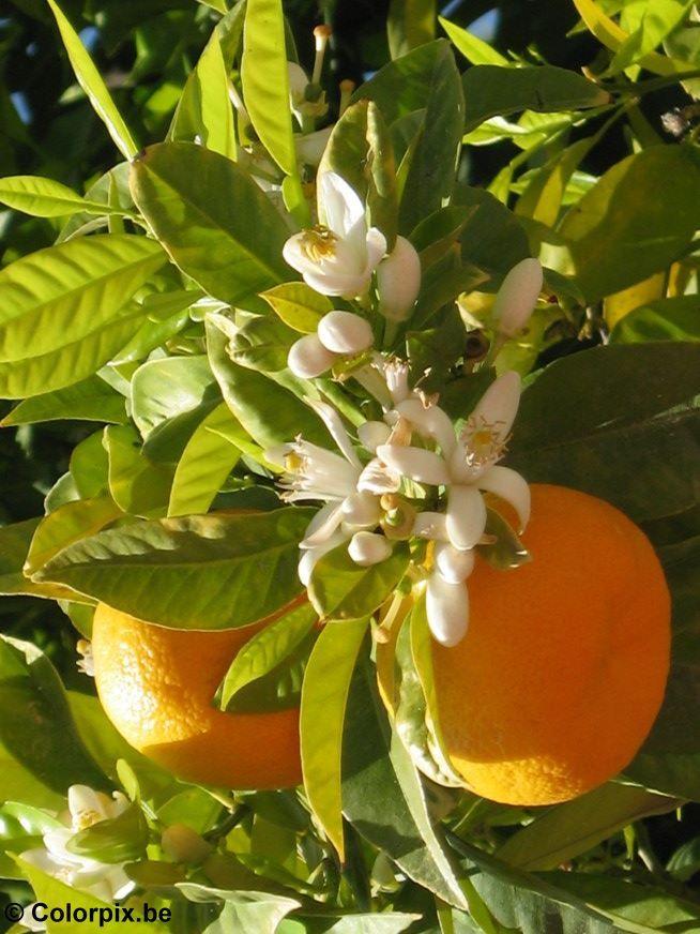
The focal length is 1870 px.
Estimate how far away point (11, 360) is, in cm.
46.2
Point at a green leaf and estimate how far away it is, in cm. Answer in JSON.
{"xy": [192, 568], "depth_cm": 43.5}
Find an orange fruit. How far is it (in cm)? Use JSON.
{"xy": [558, 658], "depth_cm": 42.8}
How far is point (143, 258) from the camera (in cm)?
48.6
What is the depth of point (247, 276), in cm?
45.1
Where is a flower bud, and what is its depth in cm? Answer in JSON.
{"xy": [398, 281], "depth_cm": 42.5}
